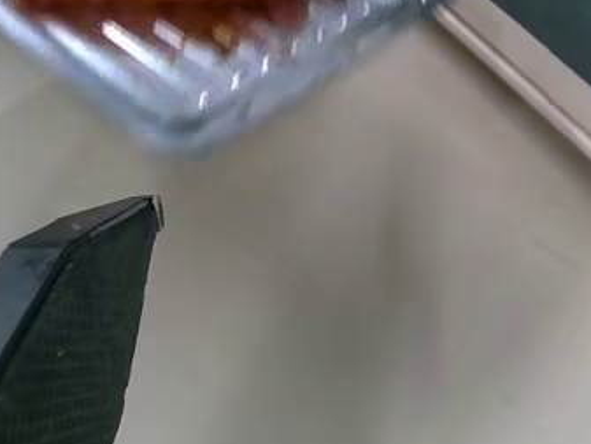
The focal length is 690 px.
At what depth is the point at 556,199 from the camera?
0.28 metres

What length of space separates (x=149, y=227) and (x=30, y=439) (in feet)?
0.12

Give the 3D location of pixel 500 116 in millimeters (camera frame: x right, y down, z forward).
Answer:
(98, -50, 318)

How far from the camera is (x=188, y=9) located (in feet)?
0.74

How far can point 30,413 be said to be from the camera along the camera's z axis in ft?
0.22

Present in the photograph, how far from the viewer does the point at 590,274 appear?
253 millimetres

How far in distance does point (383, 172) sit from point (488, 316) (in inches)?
3.15

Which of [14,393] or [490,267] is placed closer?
[14,393]

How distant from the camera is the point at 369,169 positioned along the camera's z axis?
28.9 cm

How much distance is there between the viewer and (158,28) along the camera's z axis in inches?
8.75

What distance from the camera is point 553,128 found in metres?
0.31

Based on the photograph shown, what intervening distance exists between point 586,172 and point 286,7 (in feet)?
0.51

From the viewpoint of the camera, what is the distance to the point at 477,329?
23.3 centimetres

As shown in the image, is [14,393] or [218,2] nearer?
[14,393]

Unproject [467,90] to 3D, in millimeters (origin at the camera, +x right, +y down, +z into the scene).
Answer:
(85, -65, 332)

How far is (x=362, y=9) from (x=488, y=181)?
0.311 ft

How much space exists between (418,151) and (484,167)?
3.0 cm

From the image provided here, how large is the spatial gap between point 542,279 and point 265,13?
138mm

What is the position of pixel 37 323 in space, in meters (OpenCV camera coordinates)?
(-0.024, 0.009, 0.068)

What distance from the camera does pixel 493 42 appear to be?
0.29 metres

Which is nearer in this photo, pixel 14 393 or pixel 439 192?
pixel 14 393
